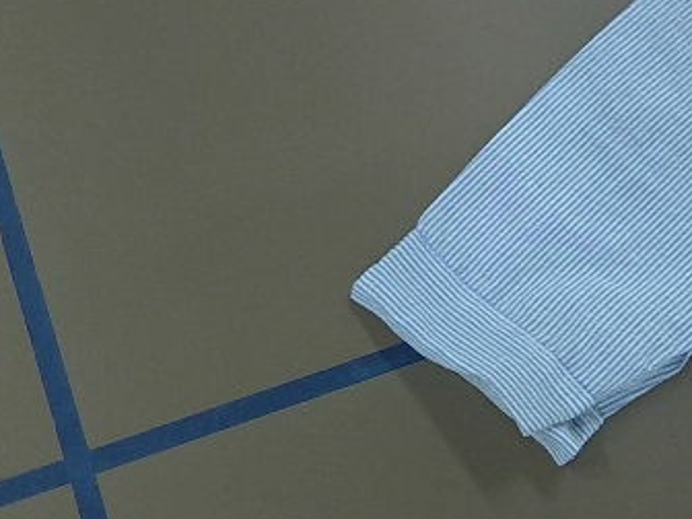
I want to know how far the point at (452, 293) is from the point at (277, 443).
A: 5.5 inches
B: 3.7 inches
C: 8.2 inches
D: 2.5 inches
B: 3.7 inches
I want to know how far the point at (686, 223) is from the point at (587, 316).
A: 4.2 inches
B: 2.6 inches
B: 2.6 inches
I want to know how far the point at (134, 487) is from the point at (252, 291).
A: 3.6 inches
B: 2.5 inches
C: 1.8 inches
A: 3.6 inches
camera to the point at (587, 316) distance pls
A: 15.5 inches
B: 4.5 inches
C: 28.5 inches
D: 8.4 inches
A: 15.5 inches
